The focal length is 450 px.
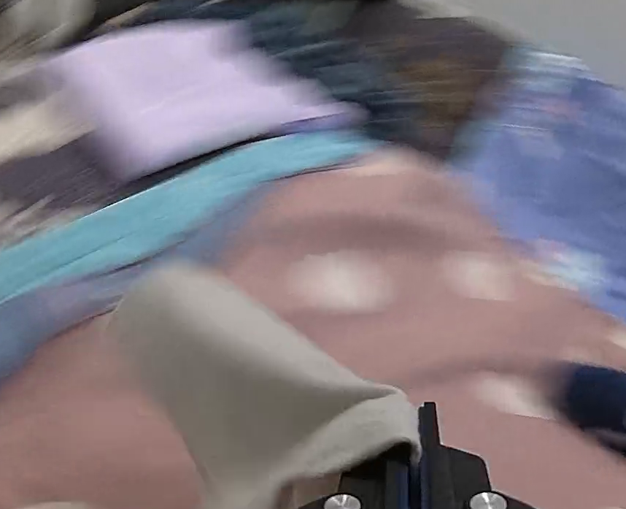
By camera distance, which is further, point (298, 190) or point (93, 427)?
point (298, 190)

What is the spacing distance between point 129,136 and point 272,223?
0.571 ft

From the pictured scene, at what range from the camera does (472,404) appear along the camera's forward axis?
0.332 meters

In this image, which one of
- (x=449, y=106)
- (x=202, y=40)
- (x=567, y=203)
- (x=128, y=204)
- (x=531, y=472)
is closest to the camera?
(x=531, y=472)

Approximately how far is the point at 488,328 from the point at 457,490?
394 mm

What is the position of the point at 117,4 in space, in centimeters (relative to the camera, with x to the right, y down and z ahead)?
(-114.4, -136.8, 204.2)

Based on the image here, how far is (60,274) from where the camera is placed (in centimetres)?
27.5

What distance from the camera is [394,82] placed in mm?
926

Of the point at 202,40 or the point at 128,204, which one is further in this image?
the point at 202,40

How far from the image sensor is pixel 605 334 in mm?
535

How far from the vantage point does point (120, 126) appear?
1.363 feet

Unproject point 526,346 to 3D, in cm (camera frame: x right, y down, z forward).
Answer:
(22.5, 9.6, 43.5)

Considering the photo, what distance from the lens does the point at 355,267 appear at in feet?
1.392

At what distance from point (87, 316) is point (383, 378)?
215 mm

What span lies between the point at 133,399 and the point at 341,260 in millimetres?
241

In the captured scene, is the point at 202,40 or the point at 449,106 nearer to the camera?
the point at 202,40

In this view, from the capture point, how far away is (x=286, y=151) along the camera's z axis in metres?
0.484

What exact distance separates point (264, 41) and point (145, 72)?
1.147ft

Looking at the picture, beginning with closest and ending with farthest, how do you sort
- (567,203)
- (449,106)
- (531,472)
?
(531,472), (567,203), (449,106)

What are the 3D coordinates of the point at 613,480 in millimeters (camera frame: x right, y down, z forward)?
(244, 188, 280)

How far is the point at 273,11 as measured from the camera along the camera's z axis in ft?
2.735

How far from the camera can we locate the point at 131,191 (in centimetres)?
38.5

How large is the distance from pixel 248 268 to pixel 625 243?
0.806 m
